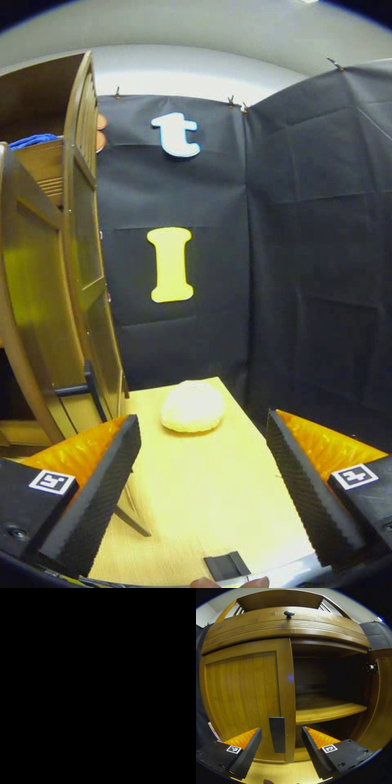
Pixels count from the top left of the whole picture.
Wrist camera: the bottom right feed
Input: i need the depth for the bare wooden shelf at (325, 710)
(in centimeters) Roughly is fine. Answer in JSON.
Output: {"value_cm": 27}
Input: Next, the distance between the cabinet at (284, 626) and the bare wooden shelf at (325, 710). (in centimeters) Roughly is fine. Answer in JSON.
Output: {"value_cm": 30}
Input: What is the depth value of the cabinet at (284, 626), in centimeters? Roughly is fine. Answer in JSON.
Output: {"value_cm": 16}
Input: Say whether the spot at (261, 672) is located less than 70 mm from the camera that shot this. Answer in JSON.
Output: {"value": false}
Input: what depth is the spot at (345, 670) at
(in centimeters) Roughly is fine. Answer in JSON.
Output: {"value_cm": 37}
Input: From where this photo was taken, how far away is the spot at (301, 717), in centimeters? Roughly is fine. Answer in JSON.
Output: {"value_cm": 23}
